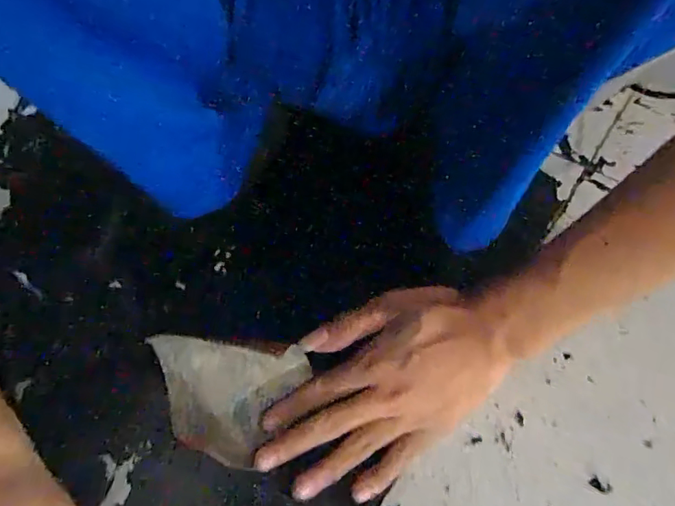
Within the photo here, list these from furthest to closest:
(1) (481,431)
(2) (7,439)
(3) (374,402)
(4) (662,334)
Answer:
(4) (662,334) → (1) (481,431) → (3) (374,402) → (2) (7,439)

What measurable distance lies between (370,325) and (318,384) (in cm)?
5.2

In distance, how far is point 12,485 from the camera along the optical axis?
23.3 cm

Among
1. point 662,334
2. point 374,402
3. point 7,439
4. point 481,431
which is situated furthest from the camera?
point 662,334

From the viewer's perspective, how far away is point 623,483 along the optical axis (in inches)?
12.73

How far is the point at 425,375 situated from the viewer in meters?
0.312

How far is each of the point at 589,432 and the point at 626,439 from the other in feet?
0.083

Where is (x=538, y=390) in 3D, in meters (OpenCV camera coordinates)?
(0.142, 0.097, 0.356)

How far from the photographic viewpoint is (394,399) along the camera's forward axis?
30.5 cm

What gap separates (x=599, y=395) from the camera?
35.9 cm

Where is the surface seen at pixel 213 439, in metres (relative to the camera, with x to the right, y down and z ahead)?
(-0.082, 0.125, 0.335)

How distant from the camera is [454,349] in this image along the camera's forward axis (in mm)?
311

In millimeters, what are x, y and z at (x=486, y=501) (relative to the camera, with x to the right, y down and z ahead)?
(94, 156, 316)

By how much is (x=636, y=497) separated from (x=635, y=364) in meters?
0.095

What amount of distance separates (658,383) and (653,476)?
6.9 cm

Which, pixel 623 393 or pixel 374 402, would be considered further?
pixel 623 393

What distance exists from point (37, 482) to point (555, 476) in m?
0.300

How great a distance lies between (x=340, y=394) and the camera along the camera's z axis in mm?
321

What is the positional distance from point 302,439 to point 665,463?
239 millimetres

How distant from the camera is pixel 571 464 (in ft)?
1.086

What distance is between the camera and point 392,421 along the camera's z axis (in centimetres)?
31.2

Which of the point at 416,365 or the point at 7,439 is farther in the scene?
the point at 416,365
